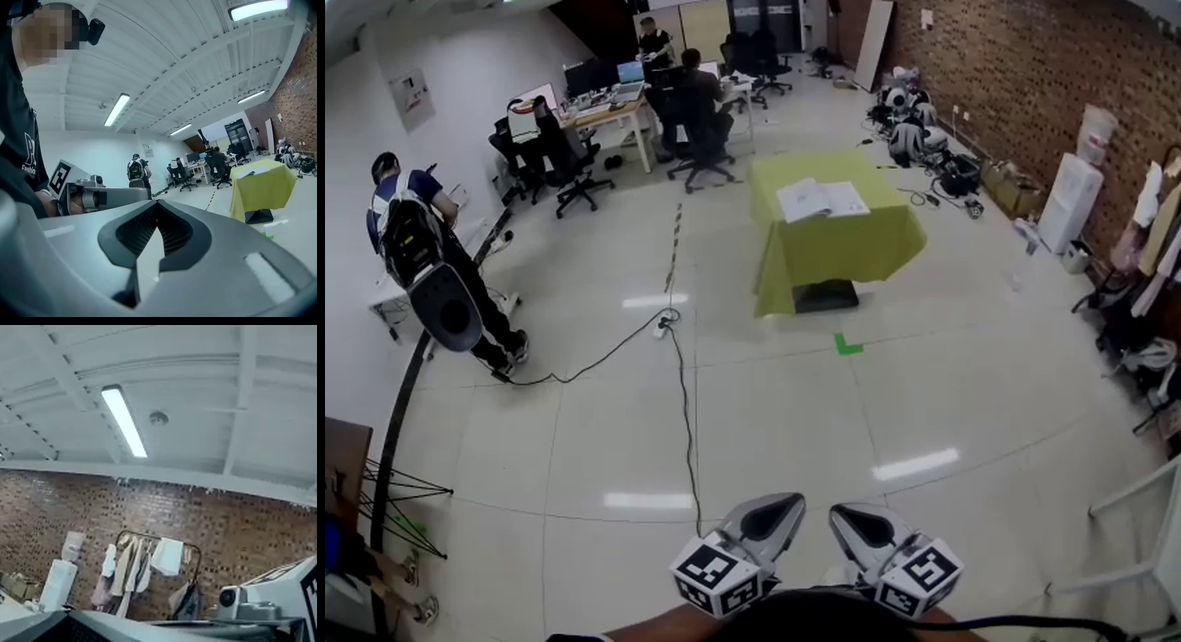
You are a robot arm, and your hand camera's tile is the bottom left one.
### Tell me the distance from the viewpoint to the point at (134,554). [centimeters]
Approximately 230.4 centimeters

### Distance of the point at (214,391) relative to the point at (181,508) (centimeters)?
Approximately 160.7 centimeters

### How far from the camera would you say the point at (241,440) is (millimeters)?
Approximately 2813 millimeters

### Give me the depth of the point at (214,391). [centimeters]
Approximately 223.0 centimeters

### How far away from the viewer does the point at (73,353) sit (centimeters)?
Approximately 186.2 centimeters

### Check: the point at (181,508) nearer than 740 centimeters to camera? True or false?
True

